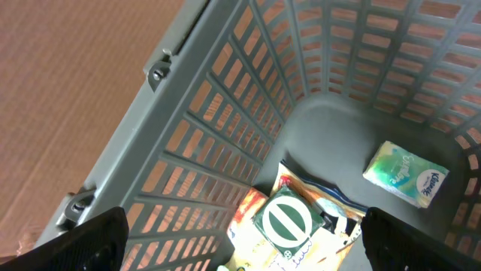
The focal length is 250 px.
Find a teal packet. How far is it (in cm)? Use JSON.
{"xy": [409, 176], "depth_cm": 28.3}
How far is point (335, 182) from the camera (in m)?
0.335
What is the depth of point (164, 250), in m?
0.238
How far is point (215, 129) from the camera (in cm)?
23.2
